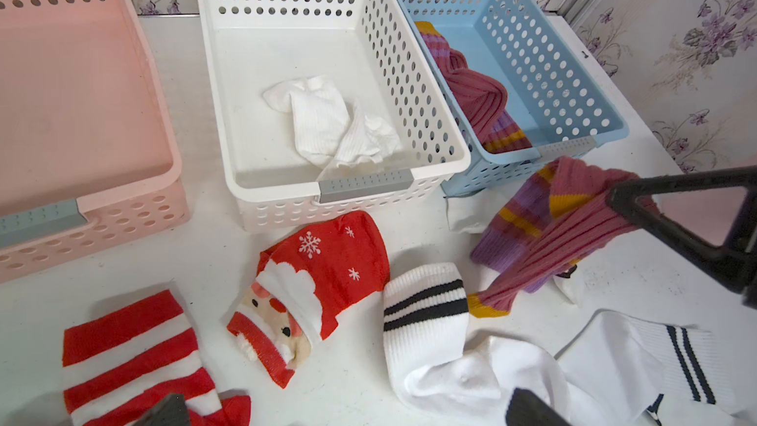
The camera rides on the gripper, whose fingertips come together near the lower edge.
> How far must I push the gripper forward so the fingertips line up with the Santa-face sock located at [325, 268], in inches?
7.3
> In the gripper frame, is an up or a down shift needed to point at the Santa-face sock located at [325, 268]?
down
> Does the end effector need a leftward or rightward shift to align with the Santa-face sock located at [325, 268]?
left
